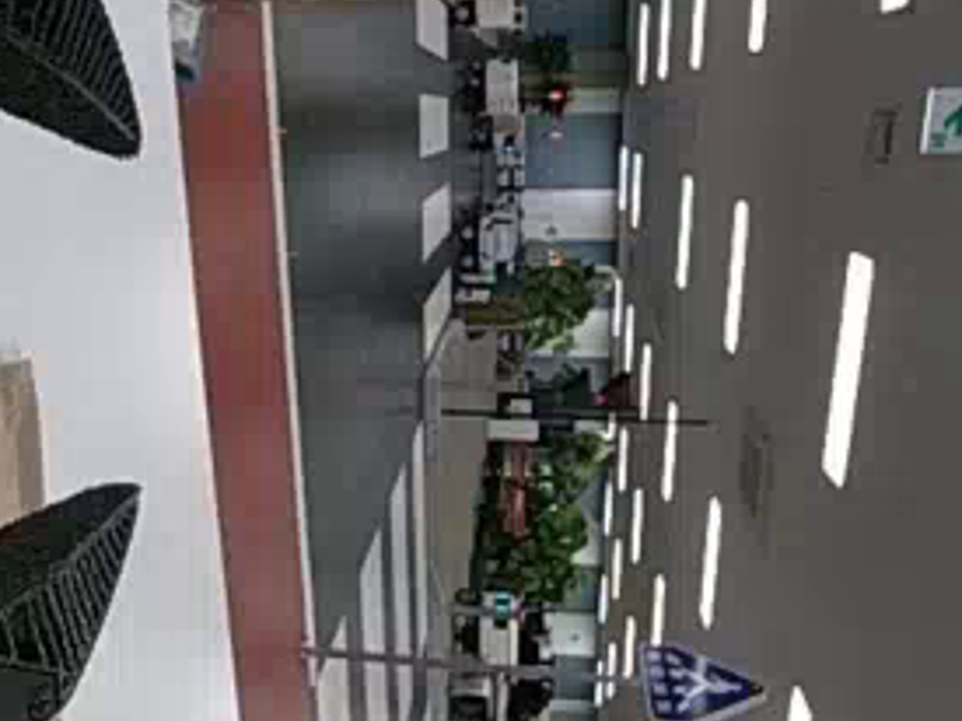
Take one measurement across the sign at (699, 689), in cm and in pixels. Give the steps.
Physical size: about 49.0 cm
Edges: (645, 689), (764, 689)
Apparent size = 764 - 645 = 119 px
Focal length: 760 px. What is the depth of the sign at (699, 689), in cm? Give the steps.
Distance = focal length * physical size / apparent size = 760 * 49.0 / 119 = 312.9 cm
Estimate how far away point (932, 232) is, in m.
3.185
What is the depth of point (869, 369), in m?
3.765
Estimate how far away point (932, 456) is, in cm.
312.7
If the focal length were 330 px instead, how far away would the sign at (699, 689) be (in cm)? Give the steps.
Distance = focal length * physical size / apparent size = 330 * 49.0 / 119 = 135.9 cm
